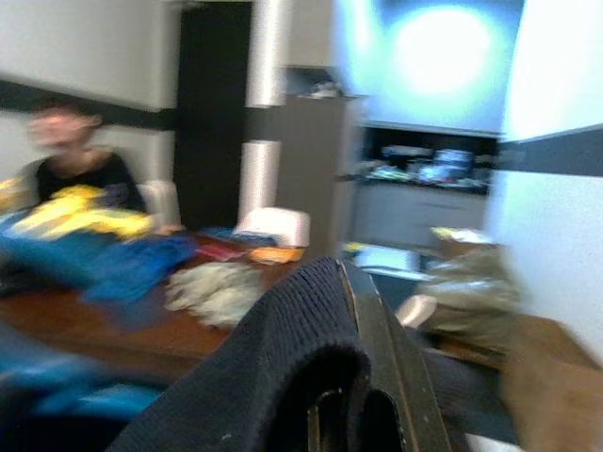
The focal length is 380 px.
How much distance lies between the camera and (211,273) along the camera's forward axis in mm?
802

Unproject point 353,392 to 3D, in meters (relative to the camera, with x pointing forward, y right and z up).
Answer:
(0.065, 0.009, -0.029)

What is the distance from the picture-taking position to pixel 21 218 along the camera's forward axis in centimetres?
72.9

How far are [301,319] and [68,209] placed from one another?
0.859m

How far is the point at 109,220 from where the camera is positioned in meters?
0.884

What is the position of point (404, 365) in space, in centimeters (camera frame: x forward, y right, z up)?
(7.0, 1.9, -2.6)

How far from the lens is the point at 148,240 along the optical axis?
936 mm

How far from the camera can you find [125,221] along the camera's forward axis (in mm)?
912

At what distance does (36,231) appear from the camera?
2.375ft

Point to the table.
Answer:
(141, 337)

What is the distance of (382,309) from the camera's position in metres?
0.080

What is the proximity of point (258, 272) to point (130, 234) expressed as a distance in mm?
316

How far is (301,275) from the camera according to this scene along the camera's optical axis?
0.280ft
